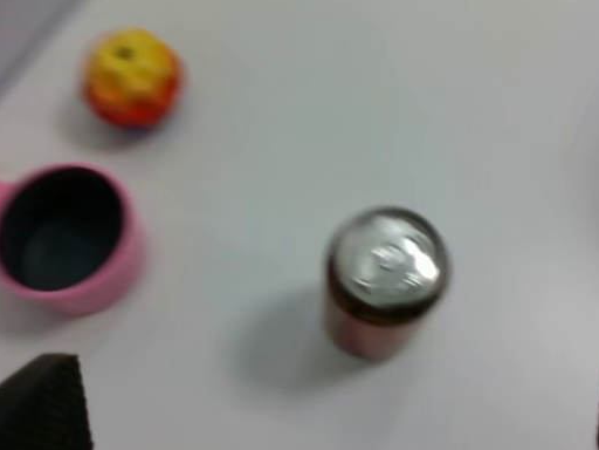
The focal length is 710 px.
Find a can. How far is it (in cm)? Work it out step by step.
Position in the image: (387, 261)
Endpoints: (326, 284), (446, 284)
Size in the image = 446 - 326 = 120 px
Actual size ≈ 5.9 cm
Depth = focal length × actual size / size in the image = 710 × 5.9 / 120 = 34.9 cm
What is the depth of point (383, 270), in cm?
34.8
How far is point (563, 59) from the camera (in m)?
0.520
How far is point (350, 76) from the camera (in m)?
0.525
